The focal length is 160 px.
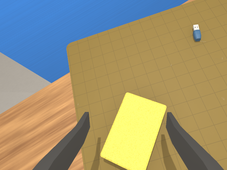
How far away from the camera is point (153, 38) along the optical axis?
286mm

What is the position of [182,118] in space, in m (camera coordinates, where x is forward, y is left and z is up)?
(0.226, -0.102, -0.049)

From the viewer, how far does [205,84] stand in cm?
23.5

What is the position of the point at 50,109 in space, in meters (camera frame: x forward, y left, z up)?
(0.287, 0.107, -0.042)

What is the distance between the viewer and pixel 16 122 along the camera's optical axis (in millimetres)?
294

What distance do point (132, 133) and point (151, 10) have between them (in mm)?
724

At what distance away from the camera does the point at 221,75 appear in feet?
0.767

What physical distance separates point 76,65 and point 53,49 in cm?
42.9

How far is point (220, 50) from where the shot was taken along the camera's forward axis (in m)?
0.248

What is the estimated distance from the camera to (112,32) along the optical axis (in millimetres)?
312

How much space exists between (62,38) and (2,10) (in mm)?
207

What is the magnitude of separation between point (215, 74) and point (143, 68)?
11.2 cm

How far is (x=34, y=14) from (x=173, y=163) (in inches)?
22.36

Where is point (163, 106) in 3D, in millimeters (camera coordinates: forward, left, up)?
(208, -66, -29)

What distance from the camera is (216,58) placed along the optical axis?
24.5cm

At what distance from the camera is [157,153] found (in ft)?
0.719

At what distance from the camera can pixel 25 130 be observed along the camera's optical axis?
0.932 feet

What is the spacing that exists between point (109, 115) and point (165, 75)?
0.112 m
